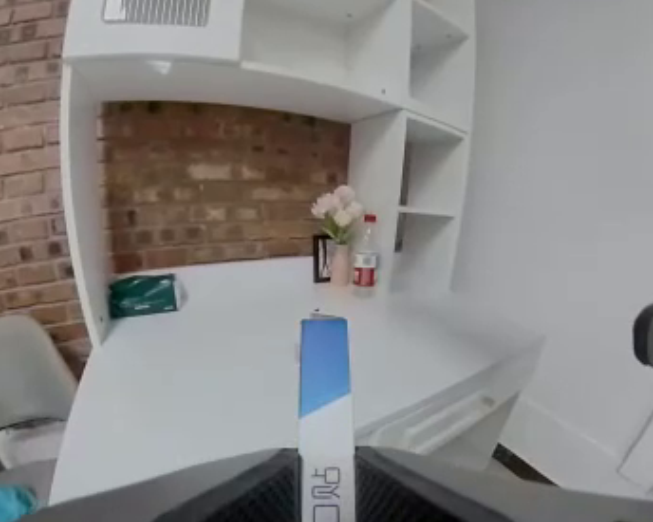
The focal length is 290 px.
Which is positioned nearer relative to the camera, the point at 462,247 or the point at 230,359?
the point at 230,359

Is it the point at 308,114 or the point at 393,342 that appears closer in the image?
the point at 393,342

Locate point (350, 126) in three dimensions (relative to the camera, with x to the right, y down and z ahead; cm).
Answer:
(8.3, -47.4, 97.4)

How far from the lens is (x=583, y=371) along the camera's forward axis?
76.8 centimetres

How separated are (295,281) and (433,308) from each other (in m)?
0.428

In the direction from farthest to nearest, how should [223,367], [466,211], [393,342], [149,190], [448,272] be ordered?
[466,211]
[448,272]
[149,190]
[393,342]
[223,367]

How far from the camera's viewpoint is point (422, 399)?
1.251 feet

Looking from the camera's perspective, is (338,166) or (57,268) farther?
(338,166)

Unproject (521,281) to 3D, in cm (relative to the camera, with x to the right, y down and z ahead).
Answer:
(76.5, 6.5, 100.4)

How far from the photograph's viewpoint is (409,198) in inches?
41.64

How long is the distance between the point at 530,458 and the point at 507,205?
1055 millimetres

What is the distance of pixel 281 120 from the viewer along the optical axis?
2.795 ft

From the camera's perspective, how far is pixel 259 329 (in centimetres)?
57.9

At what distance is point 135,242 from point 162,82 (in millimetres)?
421

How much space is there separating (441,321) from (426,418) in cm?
30.4

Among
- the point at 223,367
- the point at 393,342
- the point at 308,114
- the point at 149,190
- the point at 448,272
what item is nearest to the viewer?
the point at 223,367

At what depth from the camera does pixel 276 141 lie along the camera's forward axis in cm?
86.0

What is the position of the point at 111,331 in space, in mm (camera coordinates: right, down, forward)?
(-467, 140, 519)

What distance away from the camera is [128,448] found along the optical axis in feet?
0.824

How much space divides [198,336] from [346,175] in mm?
743

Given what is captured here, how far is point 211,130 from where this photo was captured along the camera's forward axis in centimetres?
75.6

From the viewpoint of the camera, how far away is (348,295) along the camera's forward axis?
81.6 centimetres

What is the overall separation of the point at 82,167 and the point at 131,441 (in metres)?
0.505
